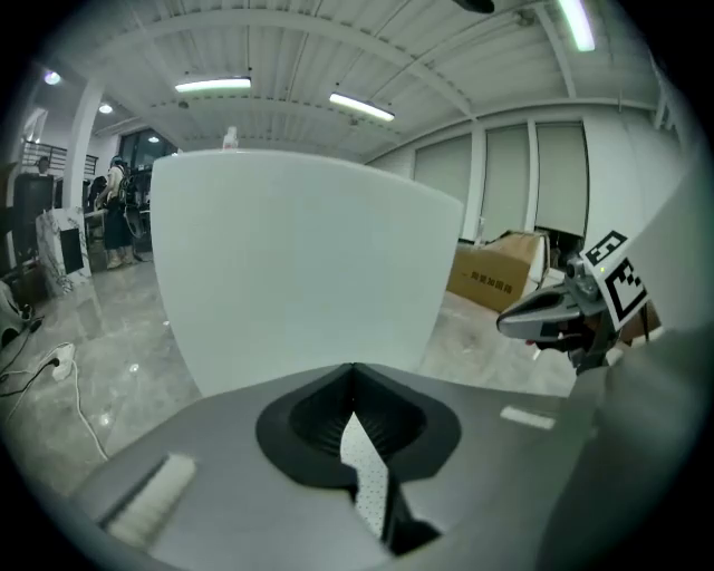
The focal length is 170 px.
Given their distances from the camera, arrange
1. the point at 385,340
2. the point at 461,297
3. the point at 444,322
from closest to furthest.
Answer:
the point at 385,340, the point at 444,322, the point at 461,297

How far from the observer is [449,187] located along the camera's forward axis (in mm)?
2914

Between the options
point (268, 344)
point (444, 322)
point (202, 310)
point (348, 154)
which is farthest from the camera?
point (348, 154)

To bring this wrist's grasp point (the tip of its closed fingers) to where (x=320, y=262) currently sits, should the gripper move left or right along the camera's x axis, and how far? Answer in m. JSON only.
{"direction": "left", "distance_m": 0.067}

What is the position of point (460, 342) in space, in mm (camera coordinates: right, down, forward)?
(545, 304, 738)

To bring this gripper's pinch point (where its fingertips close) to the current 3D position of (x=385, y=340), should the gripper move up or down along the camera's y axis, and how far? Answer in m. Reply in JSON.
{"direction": "down", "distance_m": 0.111}

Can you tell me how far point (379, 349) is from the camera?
1.513 ft

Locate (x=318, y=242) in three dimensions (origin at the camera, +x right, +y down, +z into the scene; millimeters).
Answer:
(-61, -73, 298)

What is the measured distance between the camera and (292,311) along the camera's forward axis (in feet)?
1.059

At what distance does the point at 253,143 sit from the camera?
12.242 ft

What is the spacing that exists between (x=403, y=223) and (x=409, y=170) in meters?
4.413

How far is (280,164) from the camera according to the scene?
0.748ft

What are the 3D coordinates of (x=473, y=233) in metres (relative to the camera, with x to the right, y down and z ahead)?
(2.137, -0.870, 2.527)

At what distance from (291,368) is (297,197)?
37.0cm

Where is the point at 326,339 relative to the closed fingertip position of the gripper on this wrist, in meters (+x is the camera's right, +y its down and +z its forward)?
(-0.068, 0.079, 0.267)

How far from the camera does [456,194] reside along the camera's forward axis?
109.93 inches

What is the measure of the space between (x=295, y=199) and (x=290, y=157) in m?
0.071

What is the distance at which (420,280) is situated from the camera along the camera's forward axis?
1.416ft

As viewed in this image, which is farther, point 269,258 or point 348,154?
point 348,154

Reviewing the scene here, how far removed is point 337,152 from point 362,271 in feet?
20.018

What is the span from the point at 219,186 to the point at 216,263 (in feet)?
0.415

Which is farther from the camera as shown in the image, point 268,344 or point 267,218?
point 268,344

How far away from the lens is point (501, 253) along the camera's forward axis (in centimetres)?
103.3

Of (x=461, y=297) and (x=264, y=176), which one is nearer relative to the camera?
(x=264, y=176)

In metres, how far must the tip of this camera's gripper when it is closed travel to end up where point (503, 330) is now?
0.182

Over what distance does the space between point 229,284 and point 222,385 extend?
0.266 meters

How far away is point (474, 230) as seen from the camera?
250.6cm
